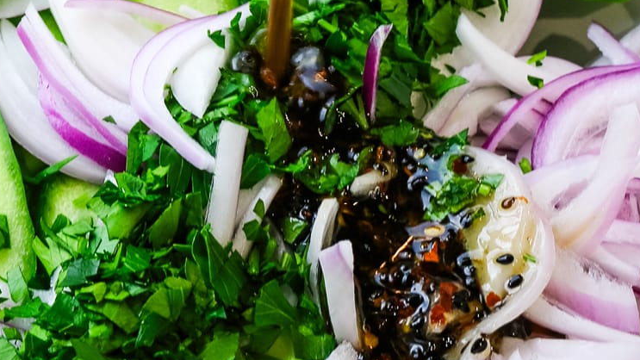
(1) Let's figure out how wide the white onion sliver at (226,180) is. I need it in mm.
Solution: 6 millimetres
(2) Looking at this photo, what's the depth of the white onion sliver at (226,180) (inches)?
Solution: 17.2 inches
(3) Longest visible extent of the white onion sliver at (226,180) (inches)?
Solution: 1.1 inches
